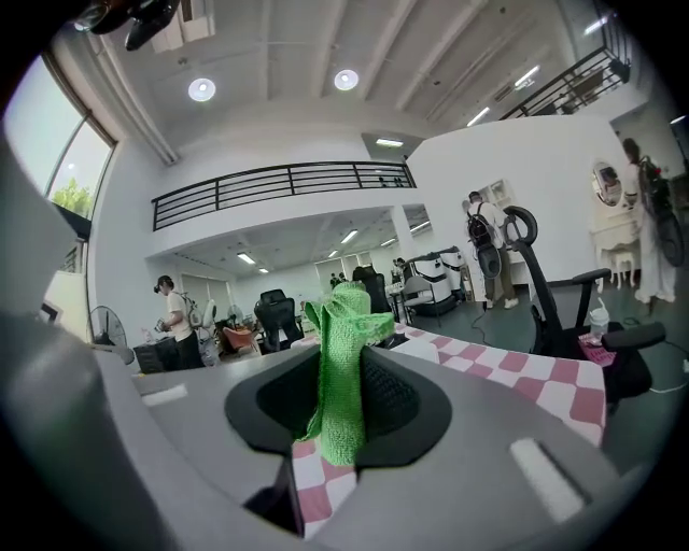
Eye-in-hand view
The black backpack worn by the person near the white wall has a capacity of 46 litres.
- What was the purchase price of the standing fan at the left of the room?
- The purchase price of the fan cannot be determined from the photo.
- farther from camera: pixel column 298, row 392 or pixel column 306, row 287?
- My answer is pixel column 306, row 287.
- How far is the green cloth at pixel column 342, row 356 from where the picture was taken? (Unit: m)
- Approximately 0.09 meters.
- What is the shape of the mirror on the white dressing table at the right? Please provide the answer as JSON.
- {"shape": "oval"}
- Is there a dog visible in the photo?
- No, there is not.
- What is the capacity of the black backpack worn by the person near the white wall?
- The capacity of the backpack is 46 litres.
